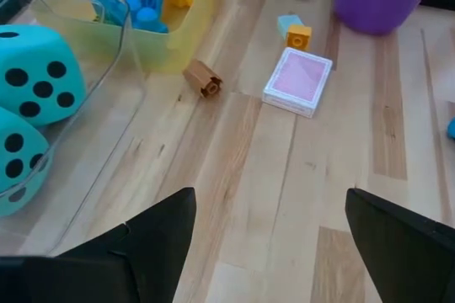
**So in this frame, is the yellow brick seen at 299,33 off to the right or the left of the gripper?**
right

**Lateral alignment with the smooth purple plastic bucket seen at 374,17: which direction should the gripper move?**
right

